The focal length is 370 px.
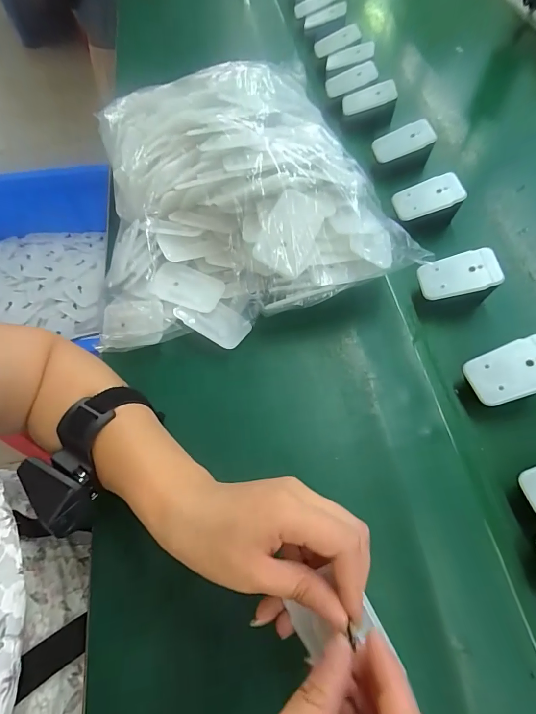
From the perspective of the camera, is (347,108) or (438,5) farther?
(438,5)

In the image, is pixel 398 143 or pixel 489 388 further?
pixel 398 143

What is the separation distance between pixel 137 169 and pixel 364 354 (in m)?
0.289

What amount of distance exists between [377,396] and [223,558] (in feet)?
0.617

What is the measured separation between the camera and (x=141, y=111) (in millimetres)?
389

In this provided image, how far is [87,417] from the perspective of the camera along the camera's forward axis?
26.2cm

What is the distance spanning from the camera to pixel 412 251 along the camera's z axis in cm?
32.2

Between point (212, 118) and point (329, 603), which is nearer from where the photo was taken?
point (329, 603)

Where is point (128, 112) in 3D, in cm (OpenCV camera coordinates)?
(-14.7, -25.8, 39.5)

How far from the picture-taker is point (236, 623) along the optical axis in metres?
0.269

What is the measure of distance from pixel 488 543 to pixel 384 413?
0.120m

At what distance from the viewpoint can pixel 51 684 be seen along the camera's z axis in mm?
261

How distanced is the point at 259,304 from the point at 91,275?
1.404 ft

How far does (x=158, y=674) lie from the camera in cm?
25.0

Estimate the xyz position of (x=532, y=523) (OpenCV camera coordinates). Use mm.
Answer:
(187, 118, 265)

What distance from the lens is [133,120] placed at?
390 mm

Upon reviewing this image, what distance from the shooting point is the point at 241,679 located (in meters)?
0.247

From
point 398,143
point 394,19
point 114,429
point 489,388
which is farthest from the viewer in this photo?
point 394,19

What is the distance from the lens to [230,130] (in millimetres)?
340

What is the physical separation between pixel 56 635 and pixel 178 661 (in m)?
0.095

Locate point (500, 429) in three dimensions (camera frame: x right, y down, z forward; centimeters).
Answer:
(19.8, 6.1, 31.8)

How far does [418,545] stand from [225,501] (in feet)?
0.562

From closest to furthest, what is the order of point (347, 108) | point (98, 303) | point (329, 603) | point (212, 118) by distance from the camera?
point (329, 603)
point (212, 118)
point (347, 108)
point (98, 303)
